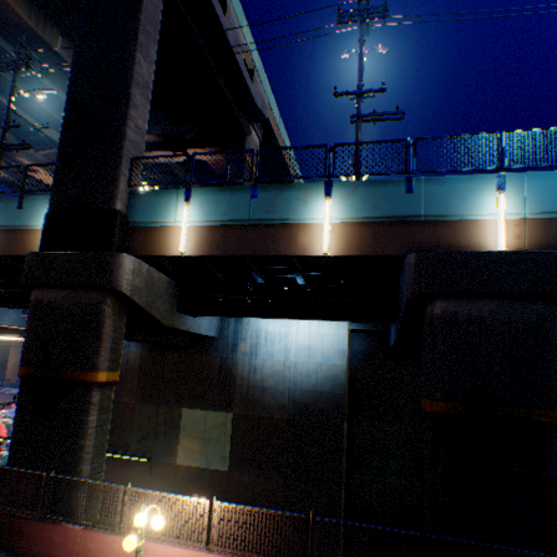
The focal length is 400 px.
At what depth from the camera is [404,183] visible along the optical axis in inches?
509

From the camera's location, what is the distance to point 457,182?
1256 centimetres

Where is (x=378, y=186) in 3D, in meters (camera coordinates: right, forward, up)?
(3.18, 13.10, 2.94)

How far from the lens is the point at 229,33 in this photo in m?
23.8

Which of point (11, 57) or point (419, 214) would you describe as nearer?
point (419, 214)

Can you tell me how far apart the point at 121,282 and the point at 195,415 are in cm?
1099

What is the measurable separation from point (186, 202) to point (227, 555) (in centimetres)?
1102

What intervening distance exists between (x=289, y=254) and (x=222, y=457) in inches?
527

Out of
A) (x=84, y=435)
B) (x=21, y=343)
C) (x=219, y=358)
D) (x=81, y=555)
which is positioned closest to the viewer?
(x=81, y=555)

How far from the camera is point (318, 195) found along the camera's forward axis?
13.5m

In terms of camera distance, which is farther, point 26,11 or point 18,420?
point 26,11

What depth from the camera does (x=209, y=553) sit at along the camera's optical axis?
31.2 ft

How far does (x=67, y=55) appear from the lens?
87.4 feet

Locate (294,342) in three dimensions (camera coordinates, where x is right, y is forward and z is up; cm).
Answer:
(84, 2147, -348)

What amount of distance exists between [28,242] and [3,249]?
3.96ft

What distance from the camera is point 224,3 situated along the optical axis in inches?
920

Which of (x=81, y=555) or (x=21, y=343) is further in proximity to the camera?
(x=21, y=343)

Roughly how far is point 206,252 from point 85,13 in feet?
38.2

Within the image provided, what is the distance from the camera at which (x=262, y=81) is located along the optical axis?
3171 cm

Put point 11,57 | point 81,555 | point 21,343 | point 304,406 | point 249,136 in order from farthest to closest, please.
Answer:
point 21,343 > point 249,136 > point 11,57 > point 304,406 > point 81,555

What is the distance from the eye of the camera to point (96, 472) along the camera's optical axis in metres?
13.2

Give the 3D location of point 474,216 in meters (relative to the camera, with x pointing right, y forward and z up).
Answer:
(5.86, 12.26, 1.85)

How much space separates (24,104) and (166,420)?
25166 mm
